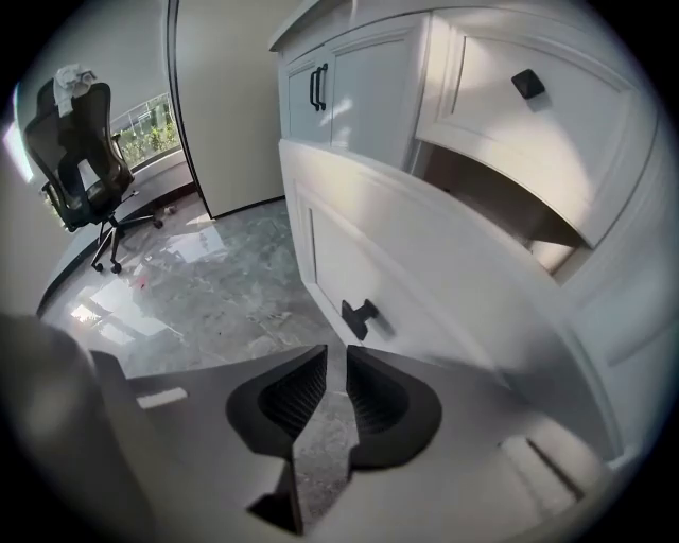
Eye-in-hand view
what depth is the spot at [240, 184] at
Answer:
76.0 cm
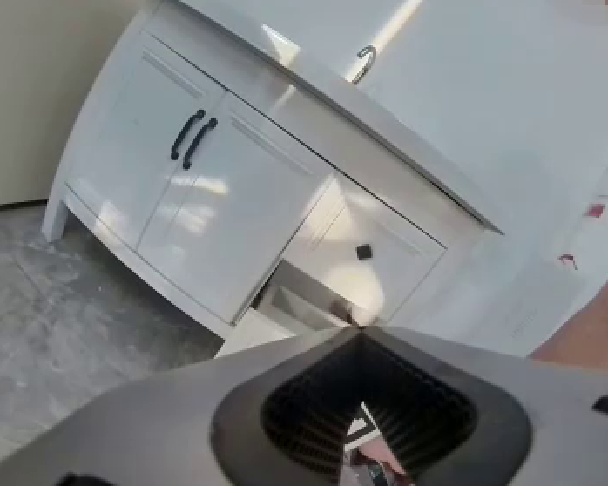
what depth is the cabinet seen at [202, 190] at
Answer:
58.0 cm
